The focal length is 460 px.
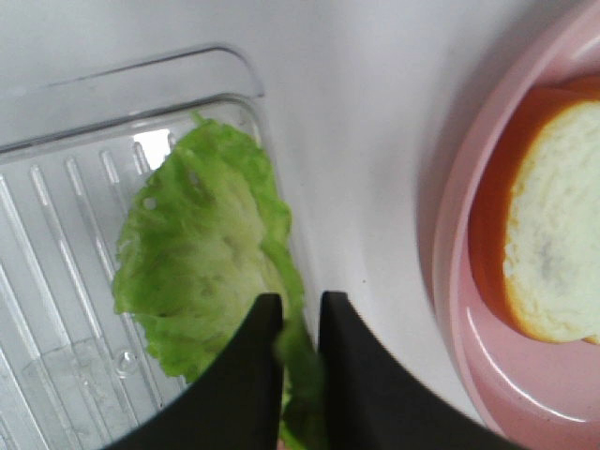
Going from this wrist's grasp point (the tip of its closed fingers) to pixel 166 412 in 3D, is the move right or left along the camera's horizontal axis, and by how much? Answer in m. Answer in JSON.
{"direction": "left", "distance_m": 0.019}

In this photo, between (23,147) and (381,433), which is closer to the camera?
(381,433)

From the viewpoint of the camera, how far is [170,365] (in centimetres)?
16.5

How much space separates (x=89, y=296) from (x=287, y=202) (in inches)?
3.01

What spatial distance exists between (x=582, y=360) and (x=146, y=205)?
19.4 centimetres

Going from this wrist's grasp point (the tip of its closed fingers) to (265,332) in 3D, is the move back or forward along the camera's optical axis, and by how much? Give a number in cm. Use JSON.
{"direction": "back", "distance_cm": 2.6}

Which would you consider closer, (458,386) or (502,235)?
(502,235)

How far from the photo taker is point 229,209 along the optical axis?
0.149 m

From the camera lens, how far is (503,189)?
0.156 metres

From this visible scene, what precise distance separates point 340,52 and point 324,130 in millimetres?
27

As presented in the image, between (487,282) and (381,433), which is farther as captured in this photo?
(487,282)

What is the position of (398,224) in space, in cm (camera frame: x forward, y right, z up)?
(17.8, 3.9, -0.8)

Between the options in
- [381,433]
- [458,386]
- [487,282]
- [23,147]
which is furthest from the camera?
[458,386]

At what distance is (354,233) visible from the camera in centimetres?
17.6

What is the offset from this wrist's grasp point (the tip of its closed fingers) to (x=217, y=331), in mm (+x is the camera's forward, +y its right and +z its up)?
(41, -28, -12)

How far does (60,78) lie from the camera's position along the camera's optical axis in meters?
0.144

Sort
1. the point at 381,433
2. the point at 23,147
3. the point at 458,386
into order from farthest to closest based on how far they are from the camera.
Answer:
the point at 458,386, the point at 23,147, the point at 381,433

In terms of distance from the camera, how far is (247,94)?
0.509 ft

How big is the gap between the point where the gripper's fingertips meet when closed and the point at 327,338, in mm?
23

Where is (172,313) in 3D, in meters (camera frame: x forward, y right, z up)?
(0.157, -0.043, -0.037)

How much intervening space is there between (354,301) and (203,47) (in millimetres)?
109

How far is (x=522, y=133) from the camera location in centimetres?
15.3

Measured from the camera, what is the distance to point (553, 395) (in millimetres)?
206

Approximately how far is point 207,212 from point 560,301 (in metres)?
0.130

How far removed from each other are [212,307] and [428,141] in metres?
0.098

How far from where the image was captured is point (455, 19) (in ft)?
0.530

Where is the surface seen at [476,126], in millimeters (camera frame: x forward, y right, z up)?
(159, 61, 27)
